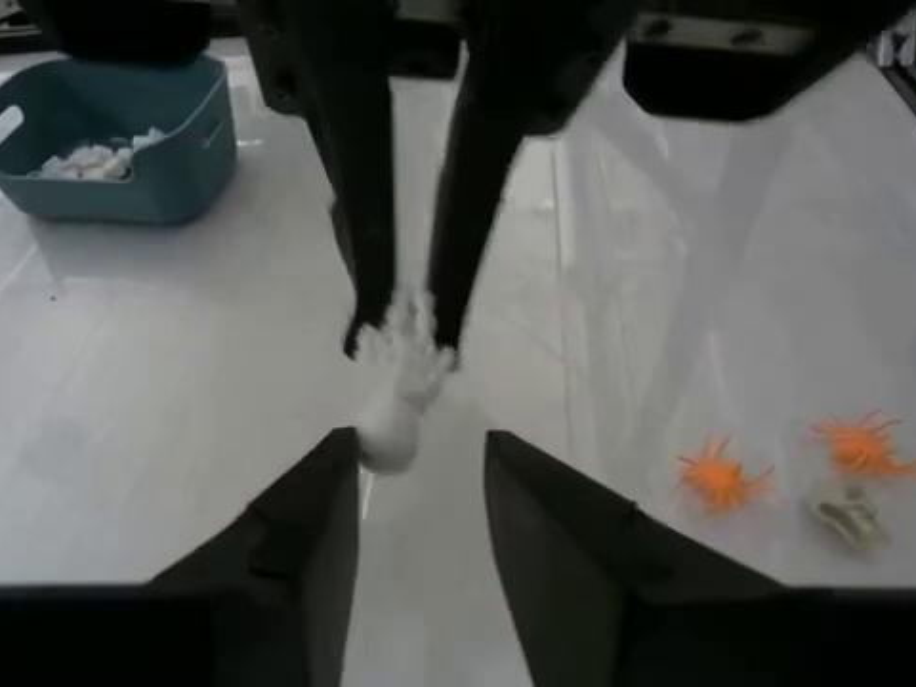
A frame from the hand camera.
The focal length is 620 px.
Compute the distance from the fingertips to the orange spider @ (861, 445). I need it in millimetres. No need to be exact.
Answer:
206
What would it take, sideways and vertically, for the arm to point at the green basket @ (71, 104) (millimetres)? No need to be exact. Count right and up as positive.
Answer:
(-210, +70)
remaining fingertip advance to the green basket (millimetres)? No need to be exact.
Answer:
345
